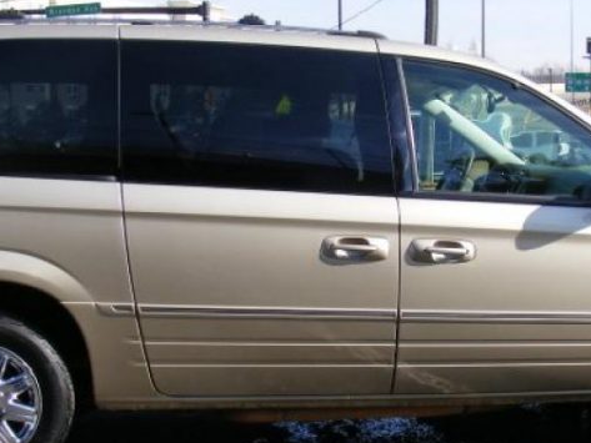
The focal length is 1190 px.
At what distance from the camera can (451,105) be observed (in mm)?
5422

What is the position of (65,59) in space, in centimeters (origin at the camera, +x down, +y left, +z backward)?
(-70, 99, -514)

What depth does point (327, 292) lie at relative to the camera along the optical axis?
5.06 m

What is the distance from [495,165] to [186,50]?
1.48 meters

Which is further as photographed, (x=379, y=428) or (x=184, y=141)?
(x=379, y=428)

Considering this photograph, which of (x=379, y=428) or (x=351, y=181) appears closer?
(x=351, y=181)

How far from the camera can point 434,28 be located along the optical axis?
29.8 metres

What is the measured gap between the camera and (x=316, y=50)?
528 cm

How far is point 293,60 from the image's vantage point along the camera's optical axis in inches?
206

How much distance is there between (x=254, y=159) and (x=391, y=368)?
109 centimetres

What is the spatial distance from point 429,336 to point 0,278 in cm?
183

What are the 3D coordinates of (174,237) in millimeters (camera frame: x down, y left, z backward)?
(68, 506, -4974)

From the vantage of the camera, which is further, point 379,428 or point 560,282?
point 379,428

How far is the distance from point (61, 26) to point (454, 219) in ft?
6.26

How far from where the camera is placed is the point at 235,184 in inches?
198

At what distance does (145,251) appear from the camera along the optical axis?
4.97 m

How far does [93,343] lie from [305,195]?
43.2 inches

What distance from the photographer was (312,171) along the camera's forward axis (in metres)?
5.11

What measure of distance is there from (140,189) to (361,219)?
94 cm

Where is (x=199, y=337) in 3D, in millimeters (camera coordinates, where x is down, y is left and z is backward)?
(494, 409, -5050)

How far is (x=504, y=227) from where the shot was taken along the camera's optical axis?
17.0 feet
